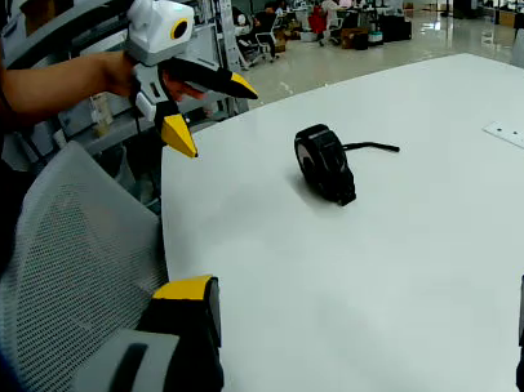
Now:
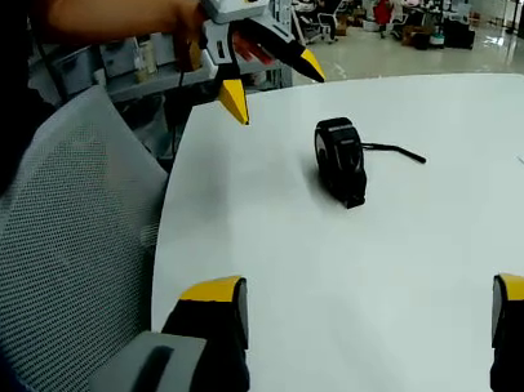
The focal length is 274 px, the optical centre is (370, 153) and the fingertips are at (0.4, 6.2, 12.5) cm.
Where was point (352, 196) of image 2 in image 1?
[344, 194]
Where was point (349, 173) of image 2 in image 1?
[336, 174]
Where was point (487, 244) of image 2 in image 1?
[475, 217]
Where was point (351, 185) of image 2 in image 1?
[340, 184]
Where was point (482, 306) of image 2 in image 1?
[482, 277]
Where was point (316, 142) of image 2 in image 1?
[298, 152]
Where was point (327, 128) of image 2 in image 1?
[307, 136]
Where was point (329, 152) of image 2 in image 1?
[315, 158]
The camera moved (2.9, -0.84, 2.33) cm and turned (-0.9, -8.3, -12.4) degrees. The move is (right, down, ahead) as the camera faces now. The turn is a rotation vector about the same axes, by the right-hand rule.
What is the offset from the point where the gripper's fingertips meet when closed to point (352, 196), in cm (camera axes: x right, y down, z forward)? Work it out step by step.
In image 1: (344, 194)
Lens distortion: small
Corrected for the turn = (344, 194) rotated by (0.9, 8.3, 12.4) degrees = (376, 187)
Parallax in x = 376 − 352 = 24 px
Pixels from centre = 376 − 370 = 6 px
Depth = (focal length × move right − pixels from centre × move ahead) / parallax = (274 × 2.9 − 6 × 2.33) / 24 = (794.6 − 13.98) / 24 = 780.62 / 24 = 32.5 cm
Right of the camera = (x − centre x) × depth / focal length = (352 − 370) × 32.5 / 274 = -2.1 cm
Down from the camera = (y − centre y) × depth / focal length = (196 − 153) × 32.5 / 274 = 5.1 cm
Offset = (right, down, depth) − fingertips = (-2.1, 5.1, 32.5) − (0.4, 6.2, 12.5) = (-2.5, -1.1, 20.0) cm
Would the fingertips close on that exact spot? no
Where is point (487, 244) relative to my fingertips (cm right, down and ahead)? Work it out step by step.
In image 1: (475, 217)
Lens distortion: too large to triangulate
Estimated depth ≈ 29.5 cm
Right of the camera ≈ 13.9 cm
Down from the camera ≈ 10.9 cm
Offset = (right, down, depth) − fingertips = (13.9, 10.9, 29.5) − (0.4, 6.2, 12.5) = (13.5, 4.7, 17.0) cm
Would the fingertips close on that exact spot? no
